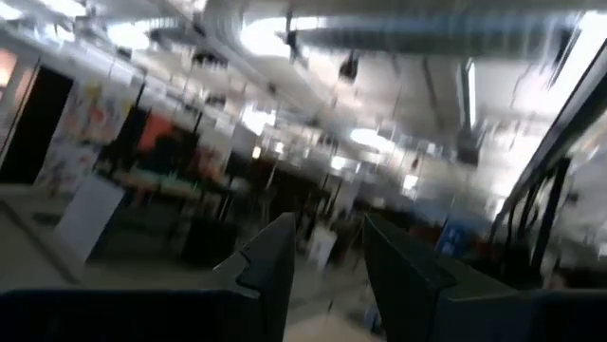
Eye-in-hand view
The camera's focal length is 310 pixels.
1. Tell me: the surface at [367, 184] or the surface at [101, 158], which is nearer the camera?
the surface at [101, 158]
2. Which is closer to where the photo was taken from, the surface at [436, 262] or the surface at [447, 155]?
the surface at [436, 262]
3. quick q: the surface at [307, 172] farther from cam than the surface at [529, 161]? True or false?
true
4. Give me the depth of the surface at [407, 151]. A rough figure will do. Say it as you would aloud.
four hundred ninety-six centimetres
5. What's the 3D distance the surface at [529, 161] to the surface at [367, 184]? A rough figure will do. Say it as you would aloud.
two hundred twenty-three centimetres
